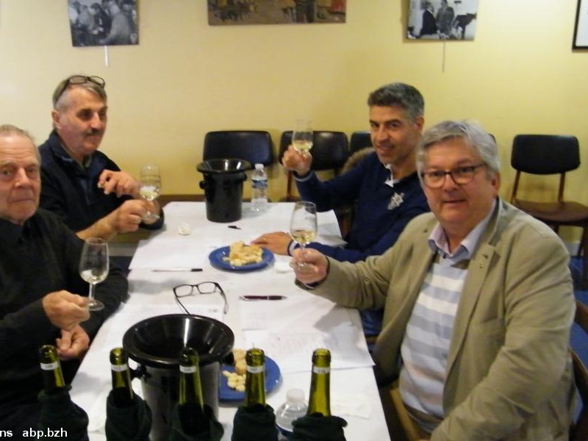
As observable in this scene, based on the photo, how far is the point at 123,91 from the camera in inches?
164

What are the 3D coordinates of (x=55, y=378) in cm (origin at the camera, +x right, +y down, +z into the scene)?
(-43, 29, 100)

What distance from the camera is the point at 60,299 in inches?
53.7

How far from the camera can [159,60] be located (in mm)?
4113

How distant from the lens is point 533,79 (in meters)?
4.20

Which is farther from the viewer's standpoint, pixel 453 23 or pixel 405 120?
pixel 453 23

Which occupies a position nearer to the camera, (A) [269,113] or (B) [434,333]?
(B) [434,333]

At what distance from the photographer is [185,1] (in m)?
3.99

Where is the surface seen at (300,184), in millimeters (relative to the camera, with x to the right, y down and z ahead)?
(33, -176, 2789)

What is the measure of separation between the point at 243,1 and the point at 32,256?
2.91m

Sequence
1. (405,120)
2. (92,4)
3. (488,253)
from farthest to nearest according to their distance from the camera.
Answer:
1. (92,4)
2. (405,120)
3. (488,253)

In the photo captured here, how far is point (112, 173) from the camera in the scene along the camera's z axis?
2.45 m

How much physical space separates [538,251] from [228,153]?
3.01m

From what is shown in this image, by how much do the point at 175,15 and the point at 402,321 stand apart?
317 cm

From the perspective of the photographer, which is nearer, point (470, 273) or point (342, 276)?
point (470, 273)

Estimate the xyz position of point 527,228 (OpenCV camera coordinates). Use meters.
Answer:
(0.58, 0.02, 1.44)

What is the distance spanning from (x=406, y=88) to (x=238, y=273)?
3.33 ft

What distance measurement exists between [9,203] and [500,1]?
3.65 m

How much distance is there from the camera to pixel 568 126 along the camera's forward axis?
14.2ft

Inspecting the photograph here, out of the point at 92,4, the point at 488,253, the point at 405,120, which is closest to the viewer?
the point at 488,253

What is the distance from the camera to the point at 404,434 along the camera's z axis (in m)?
1.67

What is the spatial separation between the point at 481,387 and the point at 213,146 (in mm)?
3104

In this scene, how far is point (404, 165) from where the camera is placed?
2358 millimetres
